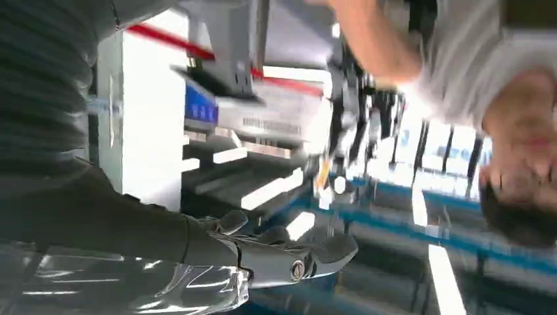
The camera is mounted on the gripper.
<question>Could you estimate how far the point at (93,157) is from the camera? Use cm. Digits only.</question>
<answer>344.5</answer>
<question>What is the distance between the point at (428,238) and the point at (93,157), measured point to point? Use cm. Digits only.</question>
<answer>457.3</answer>
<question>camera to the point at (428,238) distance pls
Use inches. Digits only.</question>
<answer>158.2</answer>
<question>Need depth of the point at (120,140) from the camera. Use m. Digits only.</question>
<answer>3.105</answer>
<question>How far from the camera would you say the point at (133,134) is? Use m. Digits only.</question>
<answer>3.180</answer>
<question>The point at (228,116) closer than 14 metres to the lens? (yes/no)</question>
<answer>Yes</answer>
